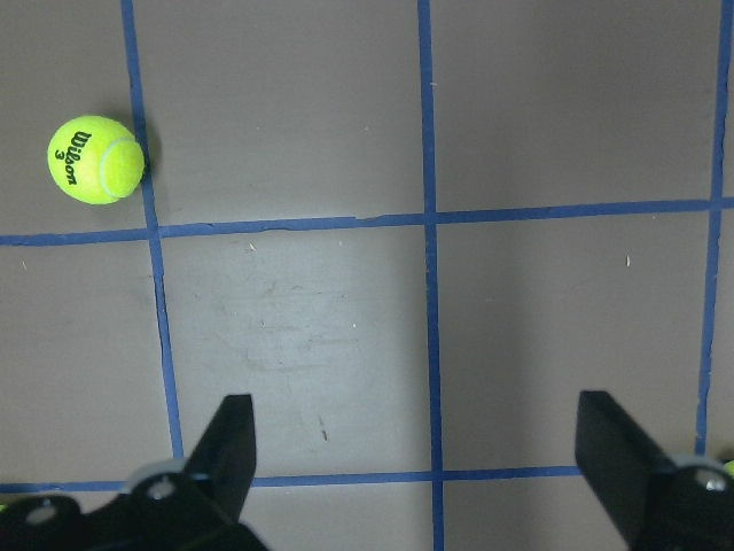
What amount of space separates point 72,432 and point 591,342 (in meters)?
0.477

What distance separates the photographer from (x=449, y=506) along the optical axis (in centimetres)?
50.0

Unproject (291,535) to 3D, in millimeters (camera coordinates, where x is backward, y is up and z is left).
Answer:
(-508, -249, 80)

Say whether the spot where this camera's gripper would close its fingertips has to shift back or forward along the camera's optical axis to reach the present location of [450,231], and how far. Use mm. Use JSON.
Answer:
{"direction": "forward", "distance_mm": 295}

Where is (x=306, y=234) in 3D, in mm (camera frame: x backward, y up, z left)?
(-457, 33, 59)

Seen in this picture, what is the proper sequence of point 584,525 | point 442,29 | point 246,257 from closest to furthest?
point 442,29 → point 246,257 → point 584,525

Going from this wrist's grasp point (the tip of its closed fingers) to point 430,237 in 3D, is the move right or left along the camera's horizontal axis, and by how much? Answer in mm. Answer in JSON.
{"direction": "right", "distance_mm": 34}

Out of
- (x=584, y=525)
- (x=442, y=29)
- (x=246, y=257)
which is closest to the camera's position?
(x=442, y=29)

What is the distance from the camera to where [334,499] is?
0.501 meters

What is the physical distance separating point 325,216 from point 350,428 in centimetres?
19.3

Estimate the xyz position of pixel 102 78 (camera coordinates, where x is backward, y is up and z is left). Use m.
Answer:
(-0.437, 0.159, 0.224)

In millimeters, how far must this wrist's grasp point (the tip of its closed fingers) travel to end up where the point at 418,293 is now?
307

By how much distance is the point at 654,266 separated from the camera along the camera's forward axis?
1.499ft

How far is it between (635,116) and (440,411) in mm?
298

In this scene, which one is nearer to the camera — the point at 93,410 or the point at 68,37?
the point at 68,37

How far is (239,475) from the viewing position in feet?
0.420

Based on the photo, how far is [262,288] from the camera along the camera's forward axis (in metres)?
0.466

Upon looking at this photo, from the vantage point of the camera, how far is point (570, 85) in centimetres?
43.2

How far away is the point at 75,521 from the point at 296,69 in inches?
15.69

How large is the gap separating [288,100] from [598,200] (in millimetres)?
269

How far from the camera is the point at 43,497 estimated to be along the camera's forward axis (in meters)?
0.095

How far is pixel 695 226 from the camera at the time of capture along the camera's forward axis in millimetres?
450

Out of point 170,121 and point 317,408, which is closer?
point 170,121

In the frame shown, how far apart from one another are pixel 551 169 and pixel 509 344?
154 millimetres

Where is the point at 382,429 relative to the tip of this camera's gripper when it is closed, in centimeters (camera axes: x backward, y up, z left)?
(-32.8, -10.3, 0.6)

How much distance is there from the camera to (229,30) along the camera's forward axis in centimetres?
42.9
